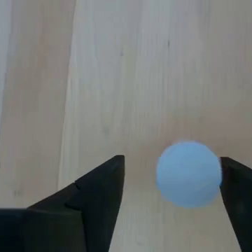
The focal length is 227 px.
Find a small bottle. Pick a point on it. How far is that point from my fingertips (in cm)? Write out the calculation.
Where the fingertips would meet: pixel (172, 167), depth ≈ 11.0 cm
Small bottle: pixel (188, 174), depth ≈ 8.8 cm
Forward = object depth - fingertip depth = 8.8 - 11.0 = -2.2 cm
Right of the fingertips ≈ 0.4 cm
Down from the fingertips ≈ -0.1 cm
Straight-line distance = √(forward² + right² + down²) = √((-2.2)² + 0.4² + (-0.1)²) = 2.2 cm
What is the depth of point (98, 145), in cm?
15.7
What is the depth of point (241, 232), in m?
0.08
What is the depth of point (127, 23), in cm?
15.6
